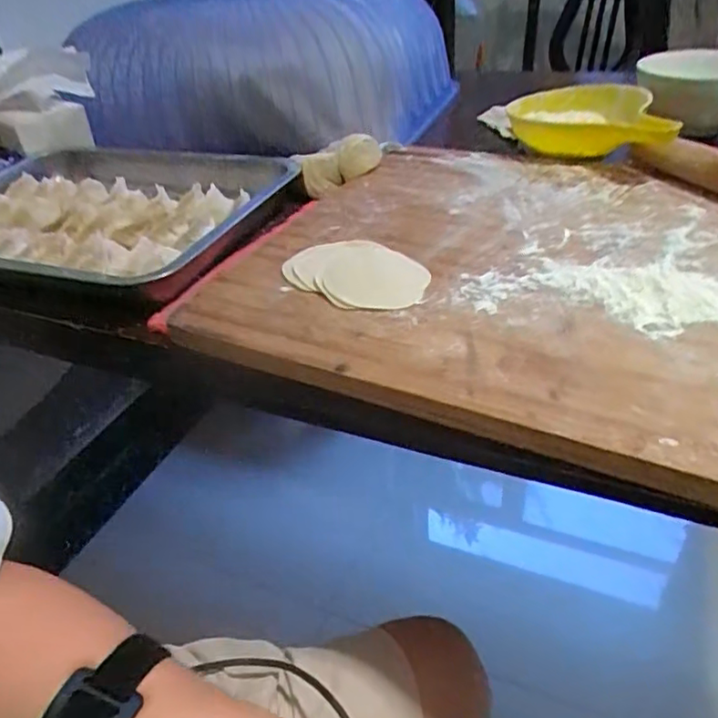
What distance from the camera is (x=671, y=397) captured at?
0.309m

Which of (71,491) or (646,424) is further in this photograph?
(71,491)

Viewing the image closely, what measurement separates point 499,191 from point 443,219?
0.243 ft

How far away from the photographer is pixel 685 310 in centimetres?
36.5

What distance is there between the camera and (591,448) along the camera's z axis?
11.28 inches

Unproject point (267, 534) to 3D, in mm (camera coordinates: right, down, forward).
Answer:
(-260, 498, 1669)

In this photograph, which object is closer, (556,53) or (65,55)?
(65,55)

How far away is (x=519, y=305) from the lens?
15.32 inches

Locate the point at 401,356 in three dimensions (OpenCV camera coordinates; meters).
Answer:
(0.025, -0.001, 0.352)

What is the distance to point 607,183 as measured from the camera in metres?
0.537

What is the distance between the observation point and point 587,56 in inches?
64.93

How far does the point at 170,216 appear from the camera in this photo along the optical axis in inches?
22.01

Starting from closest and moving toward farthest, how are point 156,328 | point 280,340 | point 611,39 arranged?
point 280,340 → point 156,328 → point 611,39

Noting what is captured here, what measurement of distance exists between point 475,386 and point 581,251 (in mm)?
182

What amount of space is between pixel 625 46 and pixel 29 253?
1724 mm

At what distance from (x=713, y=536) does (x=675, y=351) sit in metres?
0.952

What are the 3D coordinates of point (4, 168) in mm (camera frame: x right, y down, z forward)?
(-429, -231, 709)

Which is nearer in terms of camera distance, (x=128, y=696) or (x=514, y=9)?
(x=128, y=696)

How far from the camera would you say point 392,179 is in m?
0.613

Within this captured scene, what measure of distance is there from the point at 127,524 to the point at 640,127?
133.1 cm

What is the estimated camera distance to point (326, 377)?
14.07 inches

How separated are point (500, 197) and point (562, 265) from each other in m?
0.135

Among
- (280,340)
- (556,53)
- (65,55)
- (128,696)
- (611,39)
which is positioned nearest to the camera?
(128,696)
